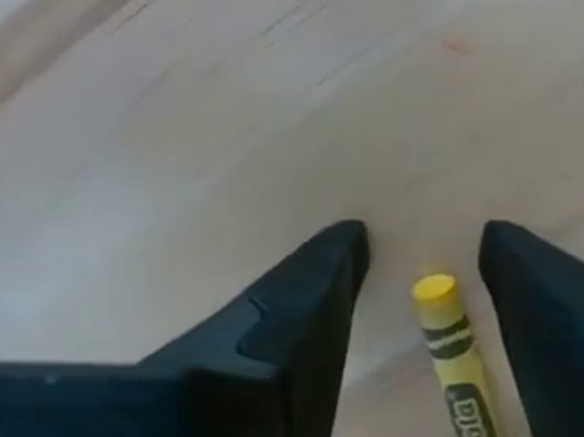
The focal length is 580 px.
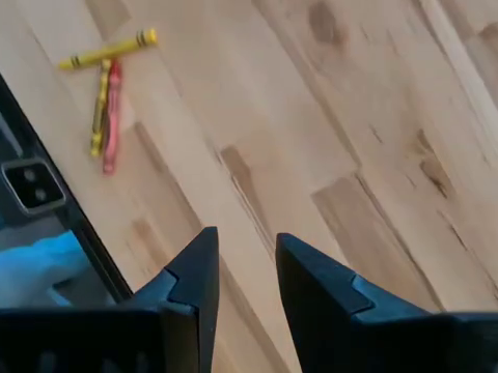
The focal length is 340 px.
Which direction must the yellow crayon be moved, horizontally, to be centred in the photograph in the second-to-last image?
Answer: left
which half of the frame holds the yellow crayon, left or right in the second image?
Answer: left
